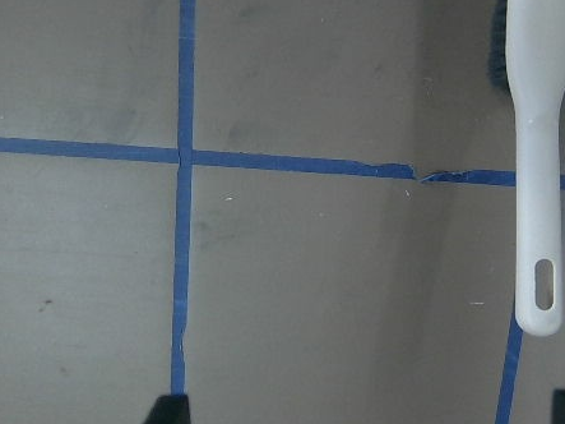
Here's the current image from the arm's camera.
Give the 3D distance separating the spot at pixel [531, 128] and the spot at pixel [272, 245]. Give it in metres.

about 0.186 metres

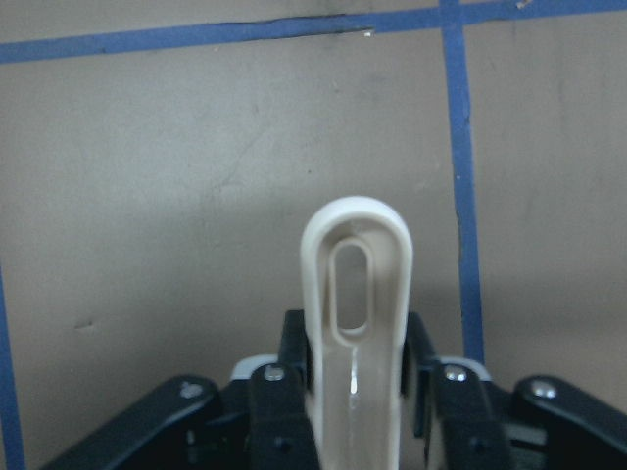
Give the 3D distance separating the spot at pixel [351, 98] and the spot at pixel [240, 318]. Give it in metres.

about 0.121 metres

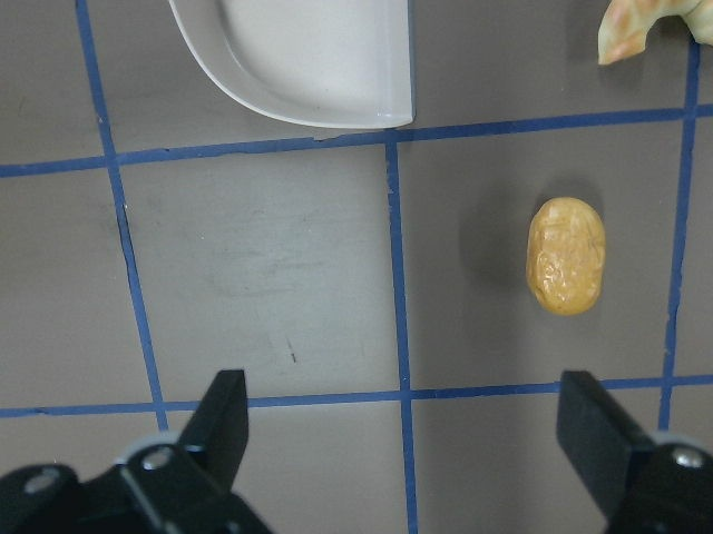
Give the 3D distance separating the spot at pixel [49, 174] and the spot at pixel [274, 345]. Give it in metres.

about 0.240 metres

